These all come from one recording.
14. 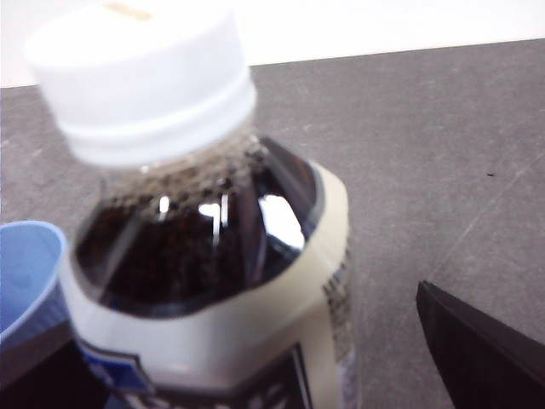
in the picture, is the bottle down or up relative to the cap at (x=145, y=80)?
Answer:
Down.
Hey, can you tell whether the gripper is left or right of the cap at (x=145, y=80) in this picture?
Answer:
Right.
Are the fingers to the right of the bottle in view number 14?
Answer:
Yes.
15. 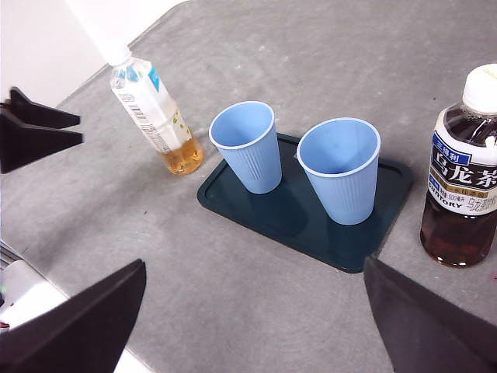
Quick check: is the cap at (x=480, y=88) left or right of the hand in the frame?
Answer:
Right.
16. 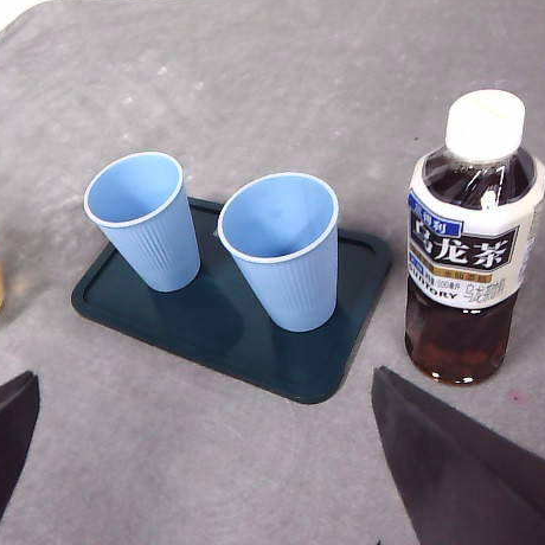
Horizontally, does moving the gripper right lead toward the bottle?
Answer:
Yes.
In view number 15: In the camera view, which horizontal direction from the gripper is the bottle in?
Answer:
Right.
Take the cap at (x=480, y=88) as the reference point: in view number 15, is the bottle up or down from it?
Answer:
Down.
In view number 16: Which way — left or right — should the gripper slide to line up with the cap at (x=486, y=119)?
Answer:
Right.
